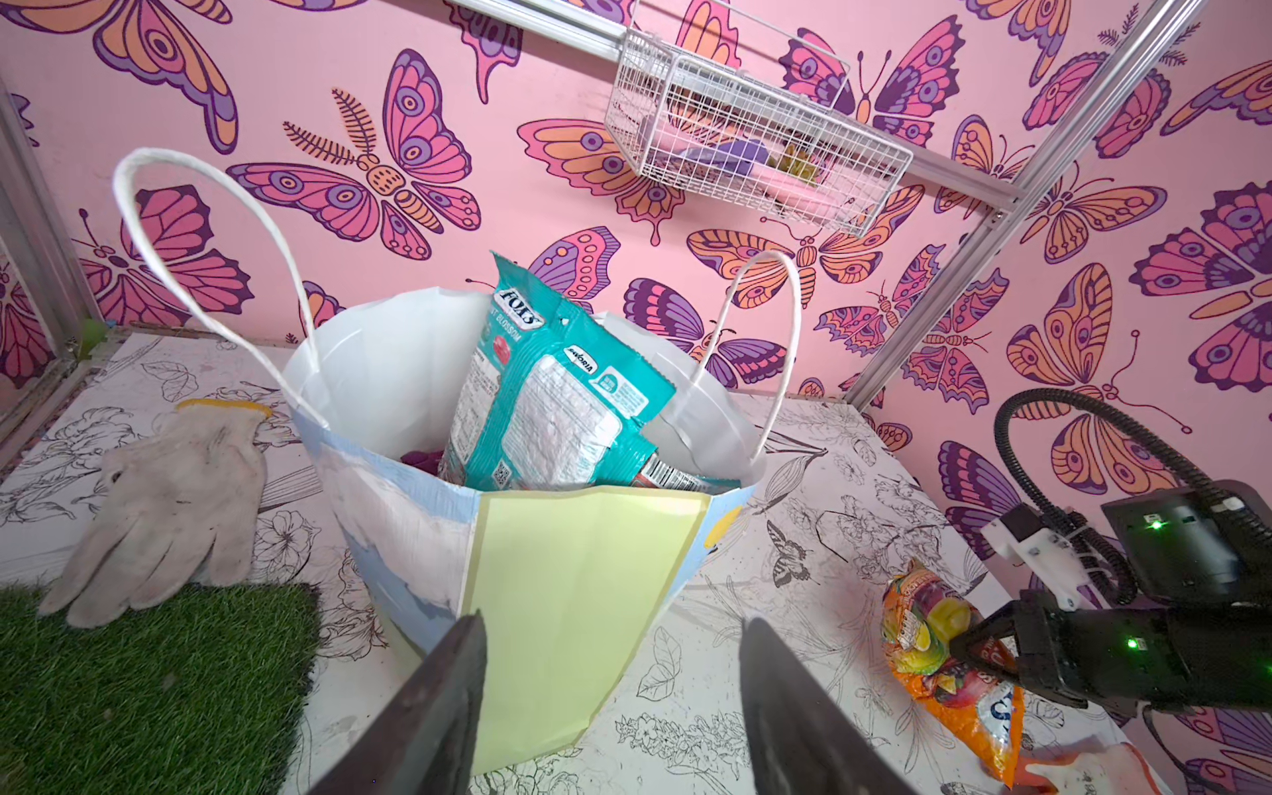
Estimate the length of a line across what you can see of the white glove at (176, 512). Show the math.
Actual span ≈ 20.3 cm
Opposite edges: (135, 608), (224, 401)
Apparent span = √((224 - 135)² + (608 - 401)²) = 225 px
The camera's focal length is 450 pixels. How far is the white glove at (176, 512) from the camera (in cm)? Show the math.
Distance = focal length · actual span / apparent span = 450 · 20.3 / 225 = 40.6 cm
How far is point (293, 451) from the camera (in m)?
0.457
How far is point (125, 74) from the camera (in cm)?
39.8
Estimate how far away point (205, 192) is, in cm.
46.6
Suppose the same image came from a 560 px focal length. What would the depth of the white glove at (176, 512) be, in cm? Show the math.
Distance = focal length · actual span / apparent span = 560 · 20.3 / 225 = 50.5 cm
